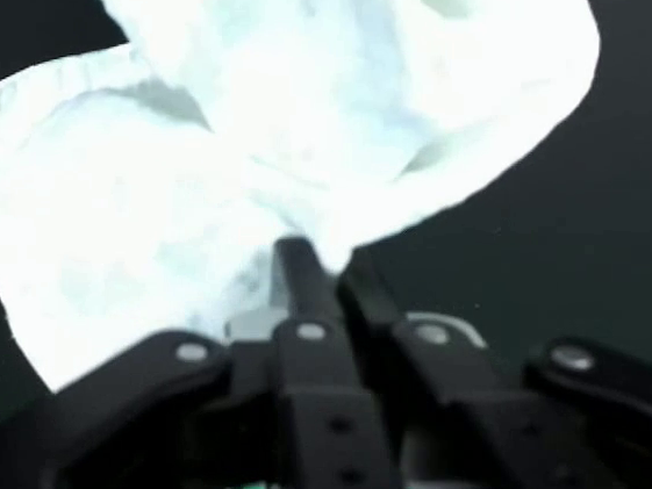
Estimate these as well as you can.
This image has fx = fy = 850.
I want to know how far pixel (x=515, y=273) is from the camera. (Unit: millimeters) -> In this image, the depth of pixel (x=515, y=273) is roughly 456 millimeters.
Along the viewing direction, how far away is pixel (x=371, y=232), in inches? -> The depth of pixel (x=371, y=232) is 6.4 inches.
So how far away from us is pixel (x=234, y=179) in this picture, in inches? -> From the lens, pixel (x=234, y=179) is about 6.8 inches away.
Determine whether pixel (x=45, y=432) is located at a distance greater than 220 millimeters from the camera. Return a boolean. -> False
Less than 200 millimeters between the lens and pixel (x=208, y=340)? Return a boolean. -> True
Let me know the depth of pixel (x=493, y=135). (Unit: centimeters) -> The camera is separated from pixel (x=493, y=135) by 16.2 centimeters.
